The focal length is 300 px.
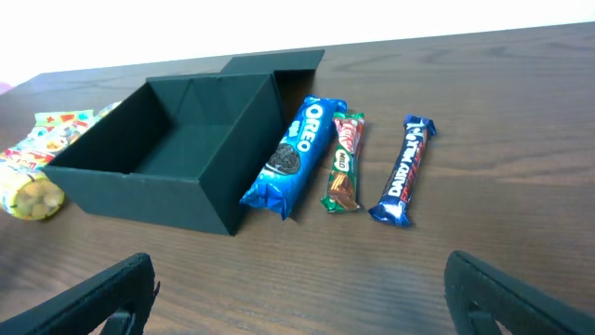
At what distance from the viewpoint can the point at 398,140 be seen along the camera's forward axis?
1.136 ft

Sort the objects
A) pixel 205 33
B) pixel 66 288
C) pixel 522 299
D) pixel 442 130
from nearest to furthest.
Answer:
pixel 522 299
pixel 66 288
pixel 442 130
pixel 205 33

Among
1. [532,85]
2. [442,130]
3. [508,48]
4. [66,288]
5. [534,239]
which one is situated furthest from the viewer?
[508,48]

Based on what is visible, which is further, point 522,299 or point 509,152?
point 509,152

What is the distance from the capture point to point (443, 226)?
0.255 m

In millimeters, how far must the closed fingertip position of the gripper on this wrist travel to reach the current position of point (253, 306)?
166

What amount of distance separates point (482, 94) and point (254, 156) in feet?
0.969

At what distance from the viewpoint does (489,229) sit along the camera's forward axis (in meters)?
0.245

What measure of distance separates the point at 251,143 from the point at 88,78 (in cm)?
65.6

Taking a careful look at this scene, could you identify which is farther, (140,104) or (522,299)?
(140,104)

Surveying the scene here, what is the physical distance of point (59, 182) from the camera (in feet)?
1.034

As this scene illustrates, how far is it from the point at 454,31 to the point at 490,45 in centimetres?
7.3

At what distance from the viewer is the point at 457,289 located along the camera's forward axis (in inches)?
3.48

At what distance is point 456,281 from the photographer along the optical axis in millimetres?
89

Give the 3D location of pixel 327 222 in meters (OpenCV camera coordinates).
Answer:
(0.031, 0.053, 0.283)

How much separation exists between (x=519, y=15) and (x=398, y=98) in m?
0.269

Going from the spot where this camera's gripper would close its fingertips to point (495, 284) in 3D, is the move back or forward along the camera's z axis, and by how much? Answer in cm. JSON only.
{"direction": "back", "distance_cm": 2.3}

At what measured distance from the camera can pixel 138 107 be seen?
0.409 metres

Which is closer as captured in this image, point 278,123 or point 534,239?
point 534,239

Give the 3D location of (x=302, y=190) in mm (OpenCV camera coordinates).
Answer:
(8, 25, 320)

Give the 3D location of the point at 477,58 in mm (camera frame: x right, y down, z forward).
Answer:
(270, -160, 442)

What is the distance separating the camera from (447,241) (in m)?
0.245

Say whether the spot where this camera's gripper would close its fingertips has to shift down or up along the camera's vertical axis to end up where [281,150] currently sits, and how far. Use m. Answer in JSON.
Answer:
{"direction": "up", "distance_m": 0.051}

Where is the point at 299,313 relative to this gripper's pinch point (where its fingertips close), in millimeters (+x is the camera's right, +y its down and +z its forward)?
(4, 76, 133)

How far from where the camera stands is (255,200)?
28.3 centimetres

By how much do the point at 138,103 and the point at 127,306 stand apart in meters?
0.387

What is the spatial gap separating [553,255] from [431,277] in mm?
90
